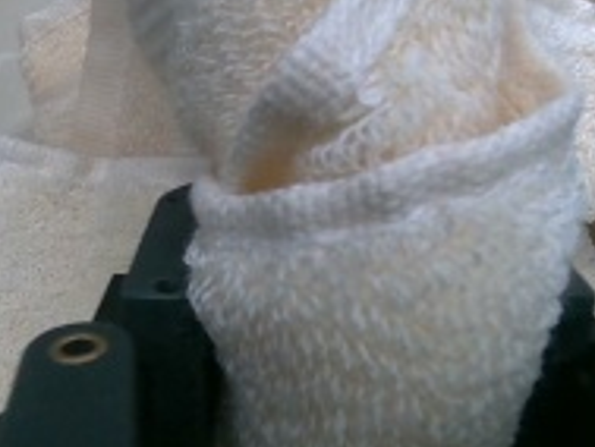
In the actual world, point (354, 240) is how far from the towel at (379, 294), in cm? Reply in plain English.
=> 0.6 cm or so.
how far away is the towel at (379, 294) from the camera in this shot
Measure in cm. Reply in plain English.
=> I'd say 7.1 cm.
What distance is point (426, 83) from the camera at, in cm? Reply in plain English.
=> About 7.3 cm.
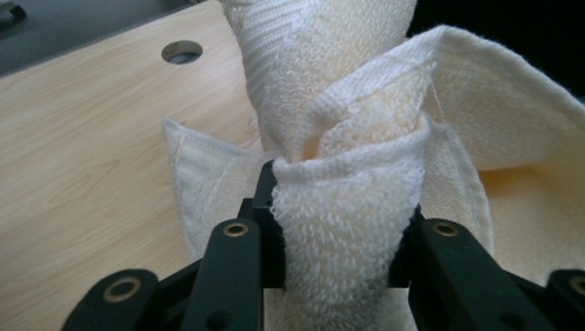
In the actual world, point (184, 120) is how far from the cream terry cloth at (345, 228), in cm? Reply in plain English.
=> 27.3 cm or so.
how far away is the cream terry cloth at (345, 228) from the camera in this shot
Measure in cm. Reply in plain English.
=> I'd say 7.2 cm.
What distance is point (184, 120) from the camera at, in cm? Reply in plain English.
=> About 30.7 cm.
